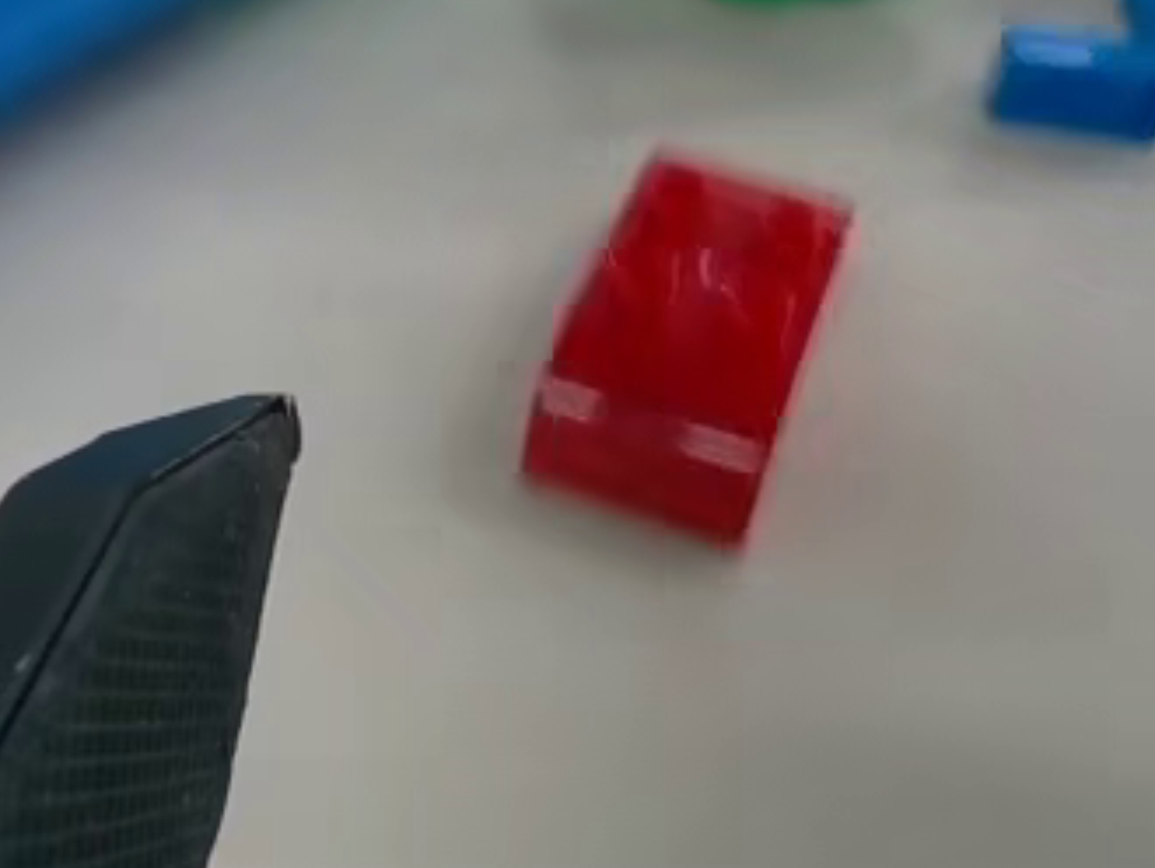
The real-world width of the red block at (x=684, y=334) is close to 3.1 cm.
